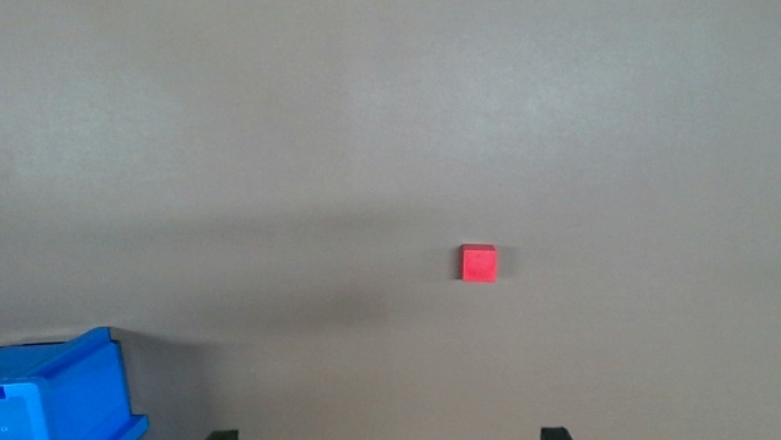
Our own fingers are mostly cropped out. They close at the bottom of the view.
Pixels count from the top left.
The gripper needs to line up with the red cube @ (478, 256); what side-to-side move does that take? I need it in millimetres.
73 mm right
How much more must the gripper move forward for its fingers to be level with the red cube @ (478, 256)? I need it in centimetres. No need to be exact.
about 39 cm
